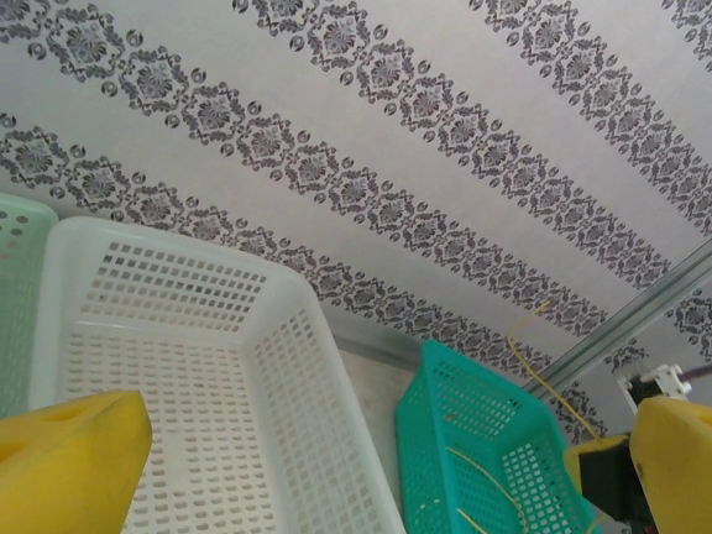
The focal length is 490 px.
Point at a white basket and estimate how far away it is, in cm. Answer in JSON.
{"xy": [210, 329], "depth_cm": 53.4}
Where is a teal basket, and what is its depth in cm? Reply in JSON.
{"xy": [460, 407], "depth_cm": 70.1}
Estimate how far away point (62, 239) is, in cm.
38.4
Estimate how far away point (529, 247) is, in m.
0.71
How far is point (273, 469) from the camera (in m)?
0.47
